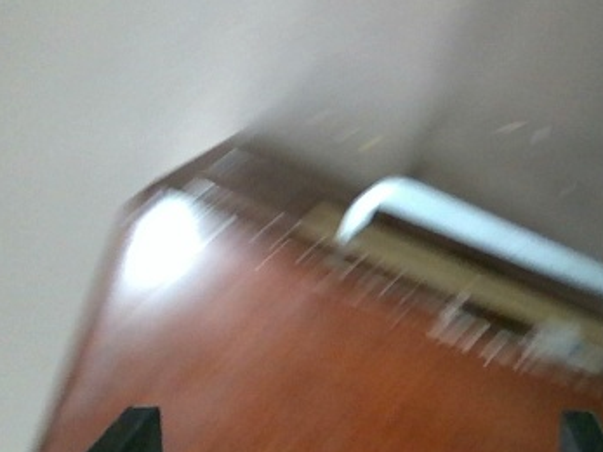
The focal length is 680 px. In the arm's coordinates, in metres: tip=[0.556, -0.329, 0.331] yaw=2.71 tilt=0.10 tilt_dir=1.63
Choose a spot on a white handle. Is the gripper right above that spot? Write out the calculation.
White handle: pixel (405, 199)
Where the gripper would land: (367, 232)
Offset right in the image ≈ 0.019 m
Offset up in the image ≈ 0.015 m
Image right, in the arm's axes = (cos(yaw), sin(yaw)) = (cos(2.71), sin(2.71)) = (-0.908, 0.418)
Image up, in the arm's axes = (-sin(yaw), cos(yaw)) = (-0.418, -0.908)
Move = offset right × image right + offset up × image up = 0.019 × (-0.908, 0.418) + 0.015 × (-0.418, -0.908) = (-0.024, -0.006) m
Goal = tip + move = (0.556, -0.329) + (-0.024, -0.006) = (0.532, -0.335) m
Length of the move = √((-0.024)² + (-0.006)²) = 0.025 m
Lined up (within 0.02 m)? 0.025 ≥ 0.02, so no
